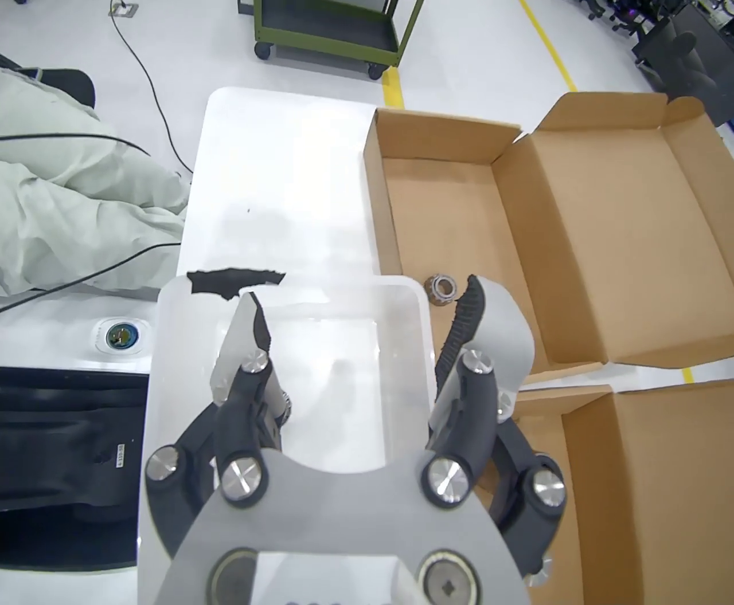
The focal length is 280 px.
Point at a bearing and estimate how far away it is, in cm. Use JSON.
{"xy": [440, 288], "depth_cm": 32.4}
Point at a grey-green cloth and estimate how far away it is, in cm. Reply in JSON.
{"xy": [70, 189], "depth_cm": 42.8}
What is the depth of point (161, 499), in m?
0.063
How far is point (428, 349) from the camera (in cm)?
21.0
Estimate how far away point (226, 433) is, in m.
0.068
